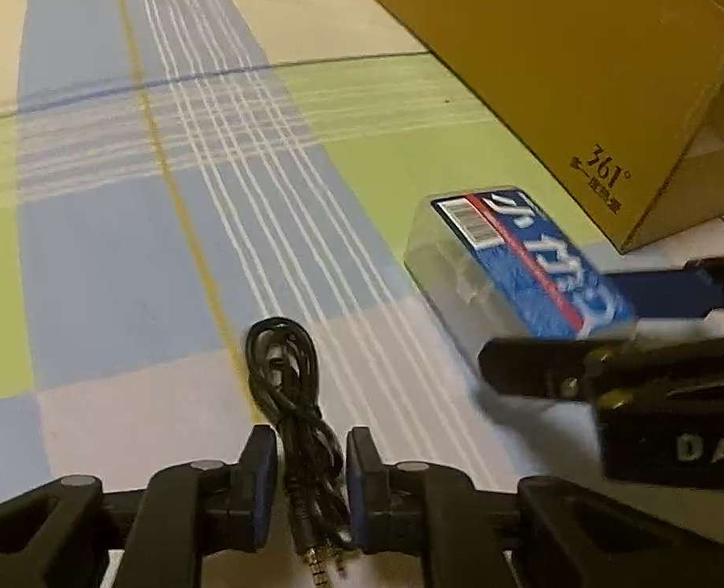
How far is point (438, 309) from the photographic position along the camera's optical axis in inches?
8.98

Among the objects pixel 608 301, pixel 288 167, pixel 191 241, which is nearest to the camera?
pixel 608 301

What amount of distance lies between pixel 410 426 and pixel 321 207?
107mm

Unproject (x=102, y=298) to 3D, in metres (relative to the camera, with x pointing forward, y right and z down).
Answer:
(0.208, -0.097, 0.002)

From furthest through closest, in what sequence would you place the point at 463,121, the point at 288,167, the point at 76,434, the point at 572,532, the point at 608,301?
the point at 463,121, the point at 288,167, the point at 608,301, the point at 76,434, the point at 572,532

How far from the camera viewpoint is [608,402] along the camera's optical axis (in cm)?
12.2

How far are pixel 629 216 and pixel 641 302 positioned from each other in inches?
2.96

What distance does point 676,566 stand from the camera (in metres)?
0.064

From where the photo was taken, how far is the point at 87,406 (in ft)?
0.592

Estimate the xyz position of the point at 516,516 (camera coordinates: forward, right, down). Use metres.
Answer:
(0.094, 0.027, 0.038)

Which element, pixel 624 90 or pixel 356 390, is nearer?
pixel 356 390

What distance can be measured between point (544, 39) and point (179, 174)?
19.2 centimetres

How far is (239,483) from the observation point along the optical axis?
111 mm

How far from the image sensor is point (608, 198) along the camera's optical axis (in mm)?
272

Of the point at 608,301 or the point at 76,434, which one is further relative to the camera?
the point at 608,301

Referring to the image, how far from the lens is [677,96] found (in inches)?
8.49

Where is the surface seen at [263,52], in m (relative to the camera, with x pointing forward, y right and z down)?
(0.332, -0.057, -0.145)

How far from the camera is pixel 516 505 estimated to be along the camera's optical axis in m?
0.097

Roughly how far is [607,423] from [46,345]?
0.181m

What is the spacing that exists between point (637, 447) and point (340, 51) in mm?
304

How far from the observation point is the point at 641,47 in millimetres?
223

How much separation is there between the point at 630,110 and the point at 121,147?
238 mm

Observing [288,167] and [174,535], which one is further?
[288,167]
